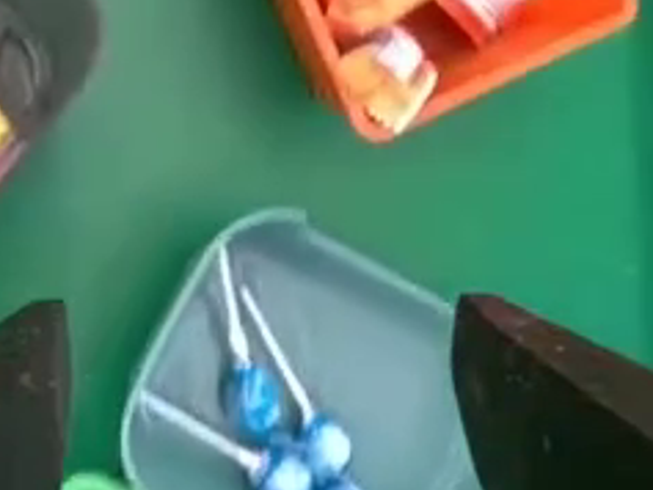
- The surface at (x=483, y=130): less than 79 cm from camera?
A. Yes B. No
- A
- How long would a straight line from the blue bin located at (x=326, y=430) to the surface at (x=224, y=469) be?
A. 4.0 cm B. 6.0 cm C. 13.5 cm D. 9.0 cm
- A
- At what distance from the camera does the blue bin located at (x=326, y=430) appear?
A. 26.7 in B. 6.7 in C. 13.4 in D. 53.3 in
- C
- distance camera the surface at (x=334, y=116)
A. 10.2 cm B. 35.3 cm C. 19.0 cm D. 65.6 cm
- B
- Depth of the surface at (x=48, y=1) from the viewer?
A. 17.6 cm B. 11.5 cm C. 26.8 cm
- C
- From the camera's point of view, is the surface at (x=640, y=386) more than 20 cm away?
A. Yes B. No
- B
